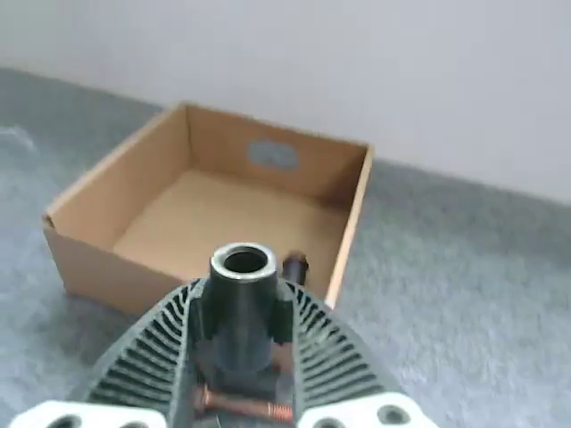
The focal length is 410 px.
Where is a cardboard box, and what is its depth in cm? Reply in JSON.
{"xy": [205, 178], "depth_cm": 41.3}
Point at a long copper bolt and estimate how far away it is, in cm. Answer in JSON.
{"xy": [207, 400], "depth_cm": 23.5}
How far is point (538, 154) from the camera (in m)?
0.408
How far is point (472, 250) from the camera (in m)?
0.364
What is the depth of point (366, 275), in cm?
33.2
